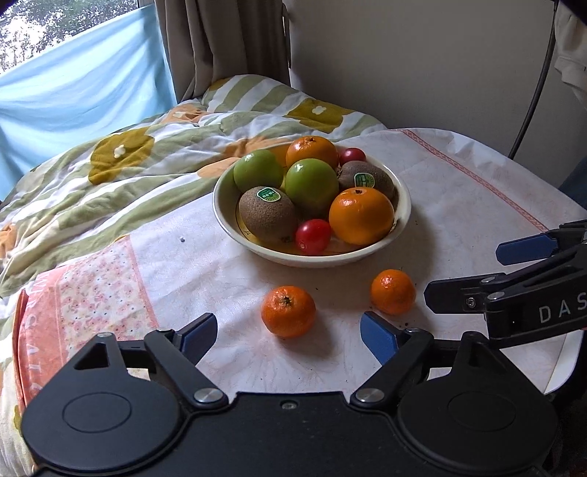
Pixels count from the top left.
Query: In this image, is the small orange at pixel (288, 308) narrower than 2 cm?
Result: no
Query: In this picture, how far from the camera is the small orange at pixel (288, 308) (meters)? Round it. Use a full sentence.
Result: Along the camera's viewing axis, the small orange at pixel (288, 308) is 0.19 m out.
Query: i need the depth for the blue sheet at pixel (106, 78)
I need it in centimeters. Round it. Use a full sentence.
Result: The range from the camera to the blue sheet at pixel (106, 78) is 91 cm.
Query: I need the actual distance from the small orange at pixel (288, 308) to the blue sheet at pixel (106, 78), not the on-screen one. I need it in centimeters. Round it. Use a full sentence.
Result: The straight-line distance between the small orange at pixel (288, 308) and the blue sheet at pixel (106, 78) is 147 cm.
